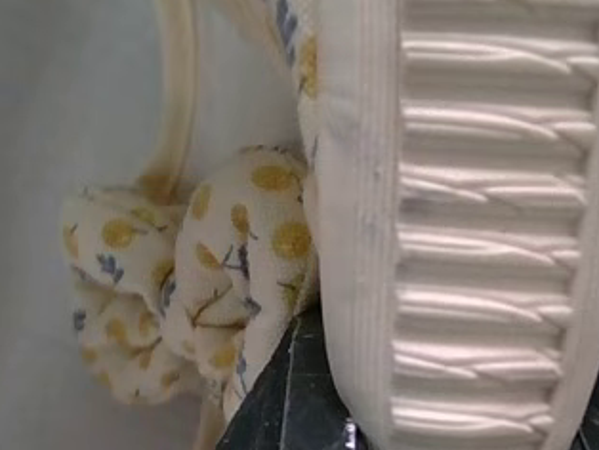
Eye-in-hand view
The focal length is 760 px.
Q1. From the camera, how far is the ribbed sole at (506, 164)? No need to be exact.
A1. 6 centimetres

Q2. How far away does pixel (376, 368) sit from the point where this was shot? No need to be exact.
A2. 6 centimetres

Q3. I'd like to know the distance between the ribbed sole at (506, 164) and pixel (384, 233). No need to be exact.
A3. 1 centimetre

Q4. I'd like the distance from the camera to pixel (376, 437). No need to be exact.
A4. 6 centimetres

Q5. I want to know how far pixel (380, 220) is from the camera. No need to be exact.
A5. 6 centimetres

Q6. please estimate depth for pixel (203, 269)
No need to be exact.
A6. 11 centimetres

